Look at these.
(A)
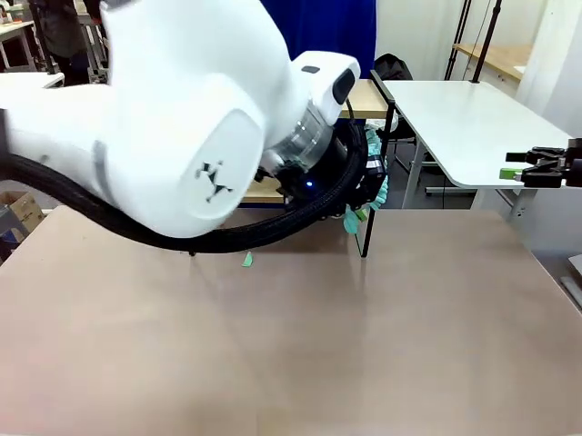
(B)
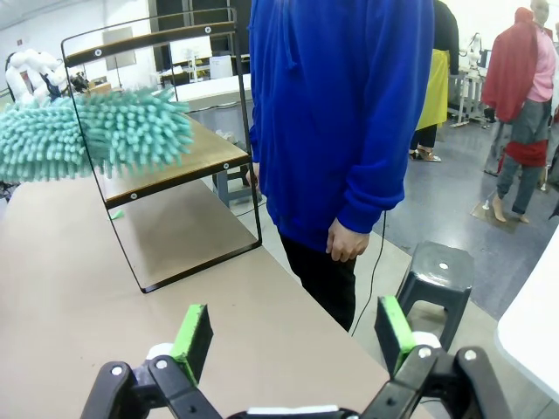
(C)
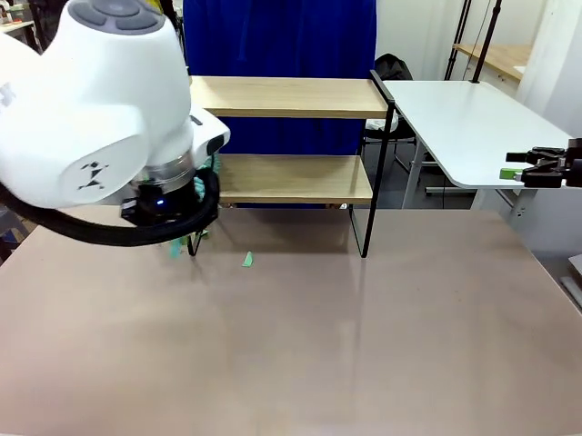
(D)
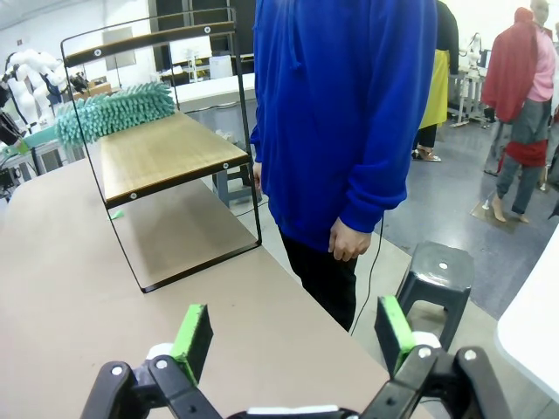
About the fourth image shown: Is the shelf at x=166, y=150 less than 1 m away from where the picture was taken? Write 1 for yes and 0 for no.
1
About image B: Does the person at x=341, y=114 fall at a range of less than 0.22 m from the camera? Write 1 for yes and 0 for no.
0
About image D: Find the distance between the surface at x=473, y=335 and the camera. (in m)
I'd estimate 1.178 m.
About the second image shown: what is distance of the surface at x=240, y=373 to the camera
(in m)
Close to 0.328 m.
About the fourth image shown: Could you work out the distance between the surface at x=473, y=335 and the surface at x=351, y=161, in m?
I get 1.188 m.
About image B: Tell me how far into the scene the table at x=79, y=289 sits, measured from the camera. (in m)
Roughly 0.444 m from the viewpoint.
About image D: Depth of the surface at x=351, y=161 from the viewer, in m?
Somewhere near 0.534 m.
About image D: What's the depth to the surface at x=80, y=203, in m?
Approximately 0.692 m.
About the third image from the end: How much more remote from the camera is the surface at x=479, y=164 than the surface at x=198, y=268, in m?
I'd say 2.259 m.
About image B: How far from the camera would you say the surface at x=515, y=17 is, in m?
Maybe 1.307 m.
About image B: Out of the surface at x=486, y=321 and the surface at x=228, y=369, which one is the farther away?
That's the surface at x=486, y=321.
